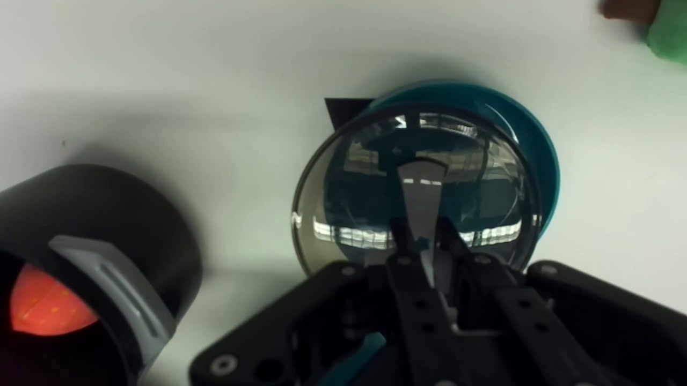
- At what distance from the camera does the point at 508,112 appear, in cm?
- 18.3 centimeters
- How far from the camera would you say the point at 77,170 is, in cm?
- 20.6 centimeters
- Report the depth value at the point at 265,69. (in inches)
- 7.6 inches
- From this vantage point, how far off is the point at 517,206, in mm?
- 184 millimeters
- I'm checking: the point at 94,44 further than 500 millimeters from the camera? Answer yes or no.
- no
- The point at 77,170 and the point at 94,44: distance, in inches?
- 2.5 inches
